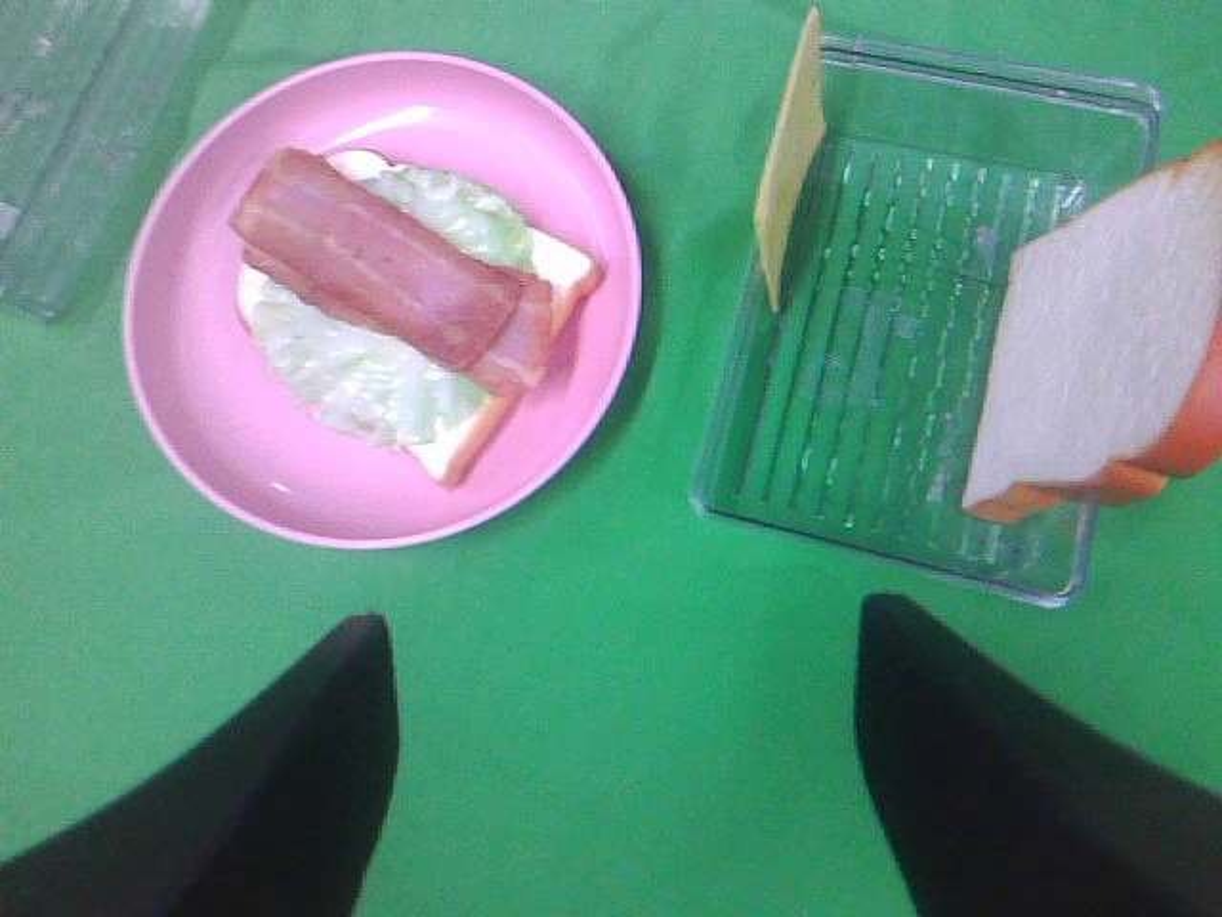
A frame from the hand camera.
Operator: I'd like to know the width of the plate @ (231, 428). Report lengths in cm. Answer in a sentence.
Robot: The breadth of the plate @ (231, 428) is about 20.7 cm.
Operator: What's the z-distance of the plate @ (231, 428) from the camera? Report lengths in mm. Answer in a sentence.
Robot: The plate @ (231, 428) appears at a camera distance of 391 mm.
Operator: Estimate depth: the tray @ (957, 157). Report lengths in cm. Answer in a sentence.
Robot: Looking through the camera, the tray @ (957, 157) is about 40.6 cm away.
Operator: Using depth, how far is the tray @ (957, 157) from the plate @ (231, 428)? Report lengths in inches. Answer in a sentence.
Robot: Between the tray @ (957, 157) and the plate @ (231, 428), the distance is 12.7 in.
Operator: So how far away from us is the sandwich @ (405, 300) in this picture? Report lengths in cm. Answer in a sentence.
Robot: The z-distance from the camera to the sandwich @ (405, 300) is 37.7 cm.
